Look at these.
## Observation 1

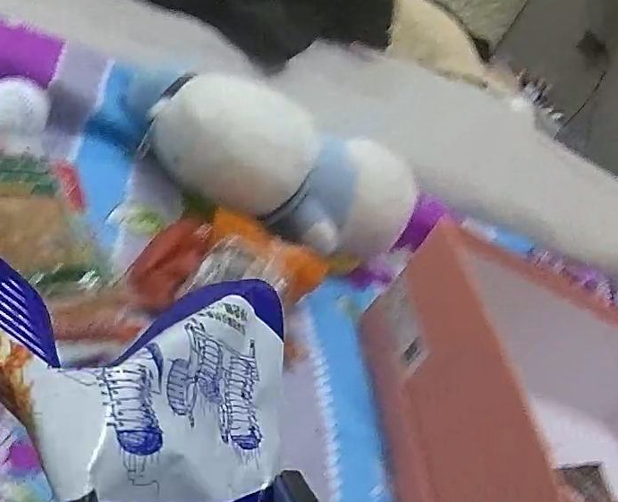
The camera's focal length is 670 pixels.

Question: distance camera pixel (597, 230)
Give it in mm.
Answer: 961 millimeters

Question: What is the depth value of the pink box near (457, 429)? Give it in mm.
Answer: 389 millimeters

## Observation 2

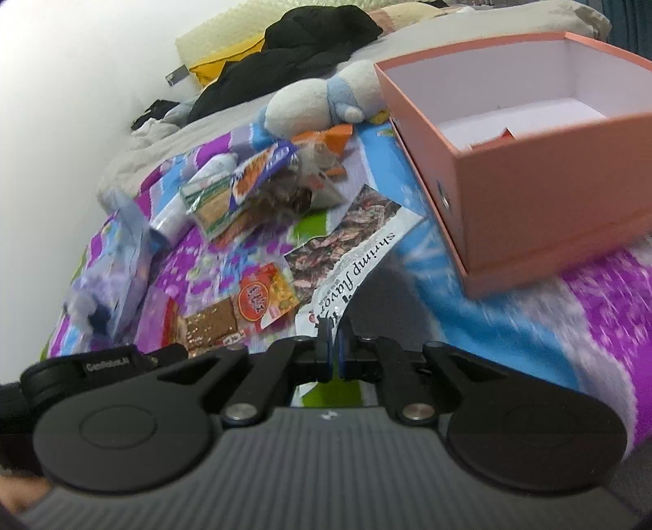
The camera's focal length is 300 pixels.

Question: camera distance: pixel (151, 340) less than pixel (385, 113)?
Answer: yes

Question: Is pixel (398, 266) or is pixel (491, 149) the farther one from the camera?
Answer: pixel (398, 266)

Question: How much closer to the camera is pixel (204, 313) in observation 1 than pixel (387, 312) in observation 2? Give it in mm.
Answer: 65 millimeters

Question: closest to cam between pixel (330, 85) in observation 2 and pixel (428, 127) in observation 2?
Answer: pixel (428, 127) in observation 2

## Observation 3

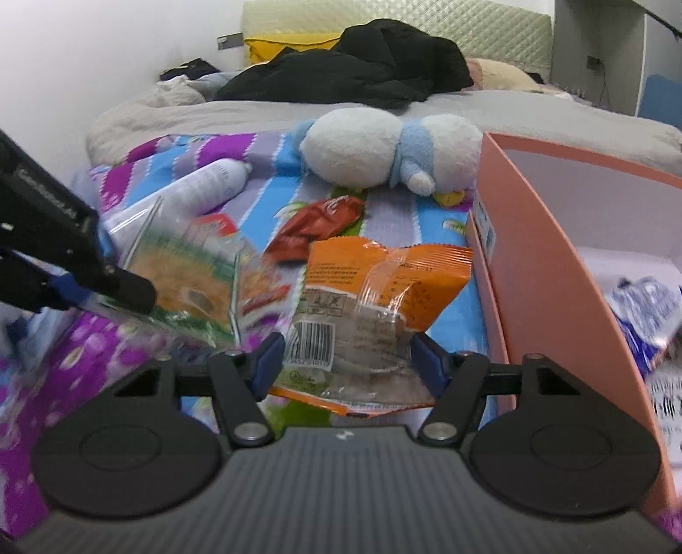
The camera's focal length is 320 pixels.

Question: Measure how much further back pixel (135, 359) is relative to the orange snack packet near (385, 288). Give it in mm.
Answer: 80 millimeters

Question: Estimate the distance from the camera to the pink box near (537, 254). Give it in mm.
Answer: 148 millimeters

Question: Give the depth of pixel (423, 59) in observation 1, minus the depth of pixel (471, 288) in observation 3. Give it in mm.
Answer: 1026 millimeters

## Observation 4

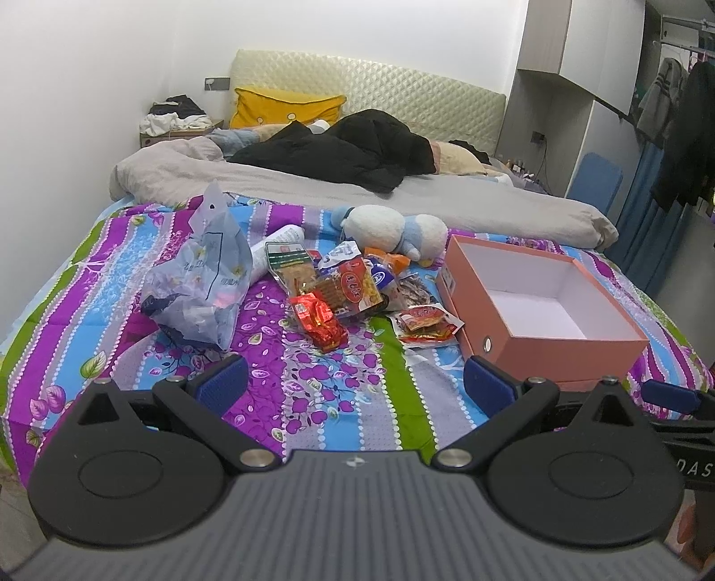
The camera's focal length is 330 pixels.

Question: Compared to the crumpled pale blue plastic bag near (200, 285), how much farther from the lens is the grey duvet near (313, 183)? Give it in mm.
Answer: 441 millimeters

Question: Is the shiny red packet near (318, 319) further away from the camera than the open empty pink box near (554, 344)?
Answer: yes

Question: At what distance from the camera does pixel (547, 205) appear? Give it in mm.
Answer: 1131 millimeters

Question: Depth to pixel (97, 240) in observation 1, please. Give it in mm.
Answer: 452 millimeters

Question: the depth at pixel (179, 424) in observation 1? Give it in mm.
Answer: 138 millimeters

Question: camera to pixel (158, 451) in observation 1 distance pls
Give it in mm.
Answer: 132 millimeters

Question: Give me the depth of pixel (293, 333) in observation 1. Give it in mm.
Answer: 486 millimeters

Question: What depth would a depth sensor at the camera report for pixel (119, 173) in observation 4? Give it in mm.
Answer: 809 millimeters

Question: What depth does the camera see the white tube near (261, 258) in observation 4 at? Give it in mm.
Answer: 595 millimeters

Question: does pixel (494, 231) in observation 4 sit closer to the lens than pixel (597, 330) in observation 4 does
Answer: no

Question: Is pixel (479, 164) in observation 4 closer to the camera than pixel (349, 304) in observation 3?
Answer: no

